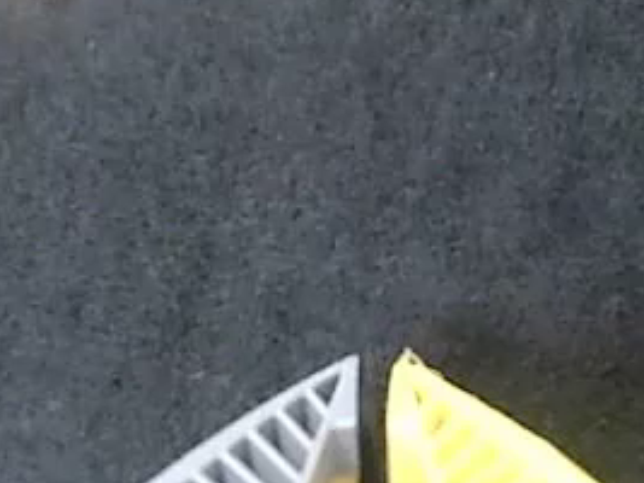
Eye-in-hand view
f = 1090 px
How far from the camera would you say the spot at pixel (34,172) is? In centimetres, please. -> I'd estimate 15.3 cm.
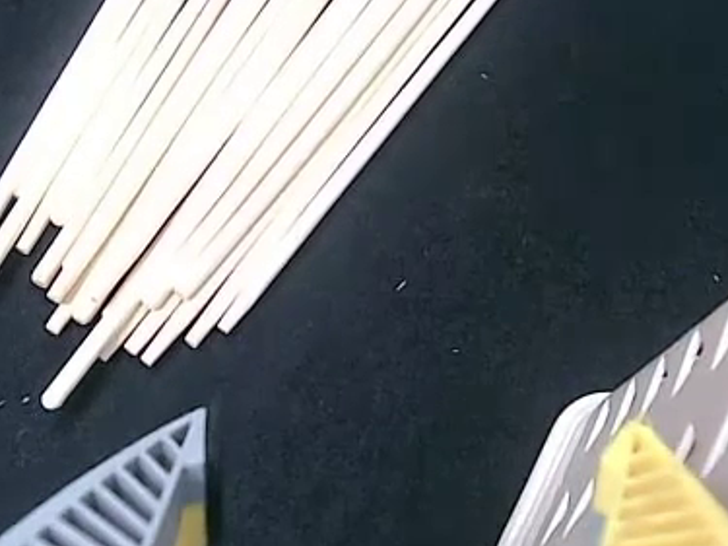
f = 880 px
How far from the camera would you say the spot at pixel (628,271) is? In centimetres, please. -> I'd estimate 27.9 cm.
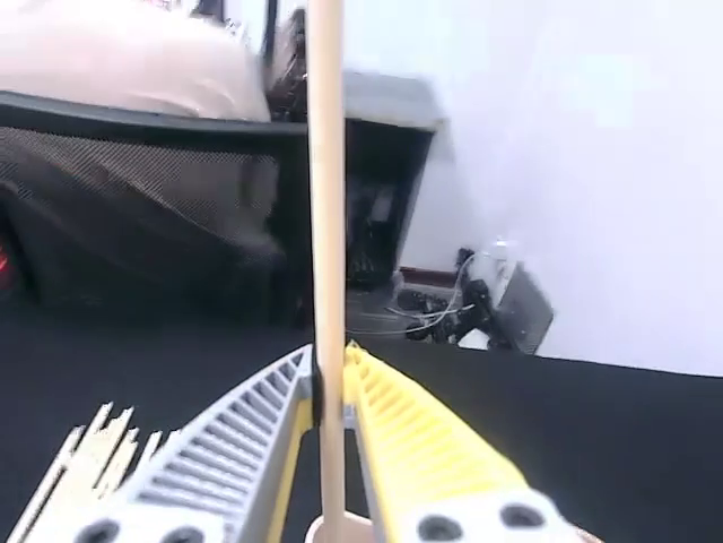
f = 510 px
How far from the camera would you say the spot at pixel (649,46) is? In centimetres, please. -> I'd estimate 115.5 cm.
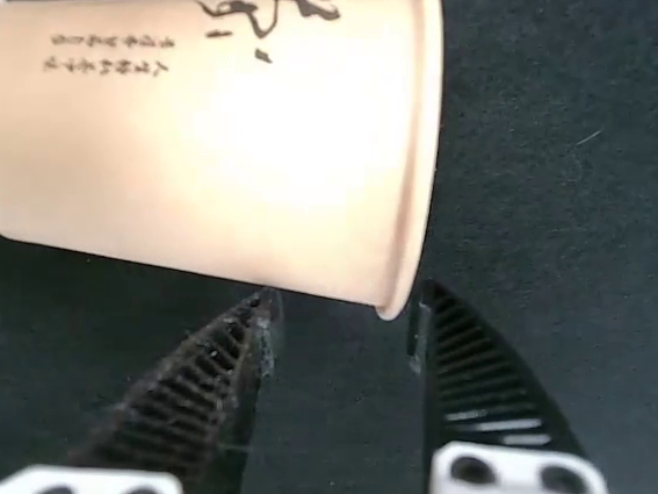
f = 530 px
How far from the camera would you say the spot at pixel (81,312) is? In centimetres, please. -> I'd estimate 18.1 cm.
